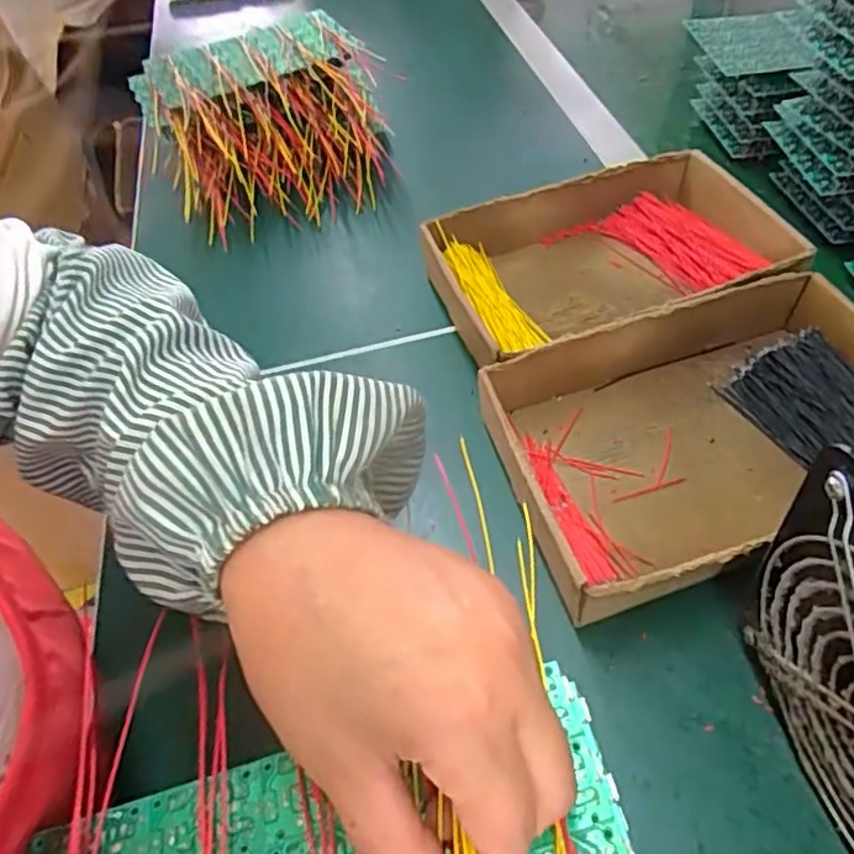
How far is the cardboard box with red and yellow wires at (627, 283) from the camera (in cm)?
48.7
